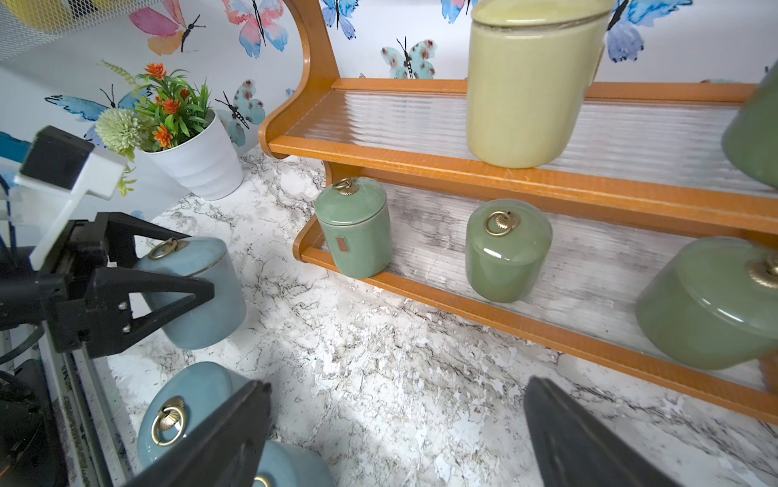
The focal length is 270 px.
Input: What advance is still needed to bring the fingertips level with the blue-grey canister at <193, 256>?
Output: 16.0 cm
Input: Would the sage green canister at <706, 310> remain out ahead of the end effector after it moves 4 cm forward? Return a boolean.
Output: true
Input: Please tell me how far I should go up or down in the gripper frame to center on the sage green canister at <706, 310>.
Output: down by 3.8 cm
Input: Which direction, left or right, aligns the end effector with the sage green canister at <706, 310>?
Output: right
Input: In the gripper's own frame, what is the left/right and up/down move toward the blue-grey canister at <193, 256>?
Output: left by 19.0 cm and down by 3.9 cm
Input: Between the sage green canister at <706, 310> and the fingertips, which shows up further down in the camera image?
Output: the fingertips
